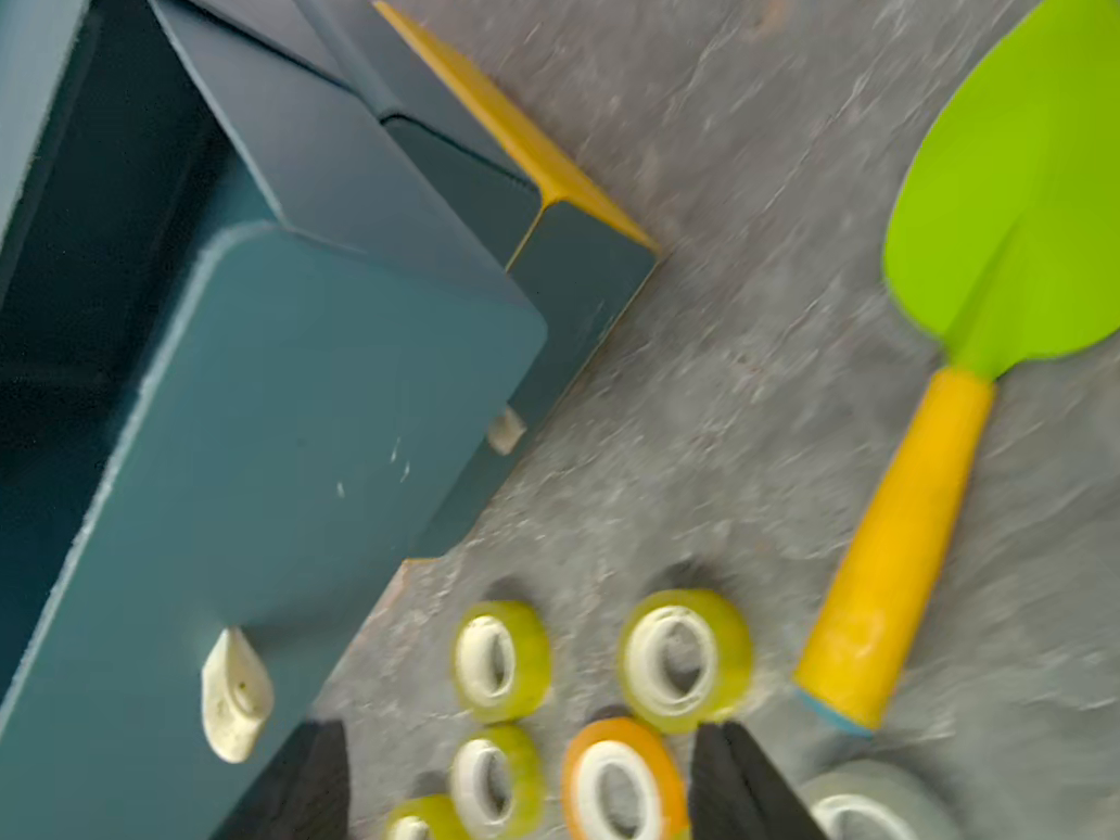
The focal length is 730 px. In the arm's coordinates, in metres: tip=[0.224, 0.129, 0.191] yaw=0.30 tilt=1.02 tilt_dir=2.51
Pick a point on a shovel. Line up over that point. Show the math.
Shovel: pixel (1044, 195)
Spot straight below the gripper: (901, 681)
Offset right in the image ≈ 0.051 m
Offset up in the image ≈ 0.128 m
Image right, in the arm's axes = (cos(yaw), sin(yaw)) = (cos(0.30), sin(0.30)) = (0.955, 0.296)
Image up, in the arm's axes = (-sin(yaw), cos(yaw)) = (-0.296, 0.955)
Move = offset right × image right + offset up × image up = 0.051 × (0.955, 0.296) + 0.128 × (-0.296, 0.955) = (0.011, 0.137) m
Goal = tip + move = (0.224, 0.129) + (0.011, 0.137) = (0.235, 0.266) m
Distance to move = √(0.011² + 0.137²) = 0.137 m
Already lined up (within 0.02 m)? 0.137 ≥ 0.02, so no
